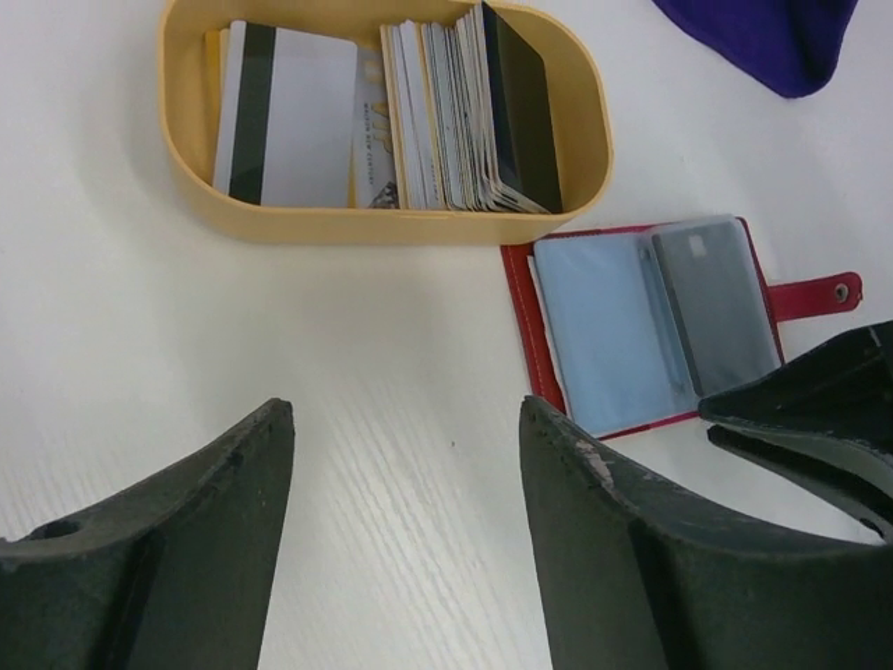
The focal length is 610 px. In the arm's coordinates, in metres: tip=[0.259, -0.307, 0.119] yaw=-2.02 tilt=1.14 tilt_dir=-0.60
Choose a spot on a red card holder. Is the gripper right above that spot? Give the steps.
Red card holder: at (819, 296)
Where the gripper would land: (327, 440)
Offset right in the picture ≈ 0.270 m
Offset up in the picture ≈ 0.080 m
Picture right, in the arm's axes = (cos(yaw), sin(yaw)) = (cos(-2.02), sin(-2.02)) = (-0.434, -0.901)
Picture up, in the arm's axes = (-sin(yaw), cos(yaw)) = (0.901, -0.434)
Move = offset right × picture right + offset up × picture up = 0.270 × (-0.434, -0.901) + 0.080 × (0.901, -0.434) = (-0.045, -0.278) m
Goal = tip + move = (0.259, -0.307) + (-0.045, -0.278) = (0.214, -0.585) m
Length of the move = √((-0.045)² + (-0.278)²) = 0.282 m
Lined up (within 0.02 m)? 0.282 ≥ 0.02, so no
